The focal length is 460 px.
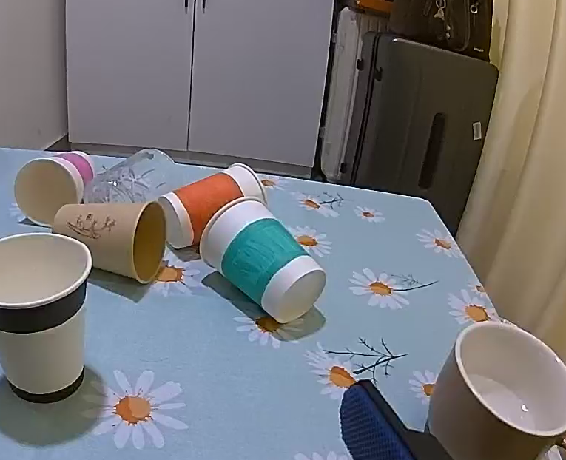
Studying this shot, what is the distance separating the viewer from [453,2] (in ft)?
3.641

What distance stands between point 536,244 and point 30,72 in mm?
1645

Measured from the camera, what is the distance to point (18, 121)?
132.8 centimetres

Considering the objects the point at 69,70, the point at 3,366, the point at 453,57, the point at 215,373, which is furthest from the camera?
the point at 69,70

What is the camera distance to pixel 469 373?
302 mm

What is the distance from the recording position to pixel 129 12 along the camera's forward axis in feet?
4.912

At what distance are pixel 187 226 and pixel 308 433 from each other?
0.220 meters

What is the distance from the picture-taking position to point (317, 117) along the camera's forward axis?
1725mm

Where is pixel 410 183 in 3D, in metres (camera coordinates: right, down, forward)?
(0.379, -0.136, 1.298)

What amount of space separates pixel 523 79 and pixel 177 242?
1091 millimetres

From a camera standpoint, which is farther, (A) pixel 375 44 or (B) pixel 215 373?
(A) pixel 375 44

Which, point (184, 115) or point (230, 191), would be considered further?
point (184, 115)

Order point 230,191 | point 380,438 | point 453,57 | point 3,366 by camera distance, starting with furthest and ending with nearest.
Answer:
1. point 453,57
2. point 230,191
3. point 3,366
4. point 380,438

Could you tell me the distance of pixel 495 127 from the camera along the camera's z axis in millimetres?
1191

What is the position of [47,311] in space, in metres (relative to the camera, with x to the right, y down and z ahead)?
(-0.119, 0.042, 0.208)

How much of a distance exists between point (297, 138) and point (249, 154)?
20.2 centimetres

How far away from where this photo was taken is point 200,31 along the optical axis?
1553 mm

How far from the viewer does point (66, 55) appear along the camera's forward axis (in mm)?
1545

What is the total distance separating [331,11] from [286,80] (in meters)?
0.322

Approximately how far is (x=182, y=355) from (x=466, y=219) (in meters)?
1.208

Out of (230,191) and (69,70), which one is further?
(69,70)

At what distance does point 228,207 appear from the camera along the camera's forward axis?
37.6 cm

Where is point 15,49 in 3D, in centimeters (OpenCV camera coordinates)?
(-83.0, -61.8, 121.4)
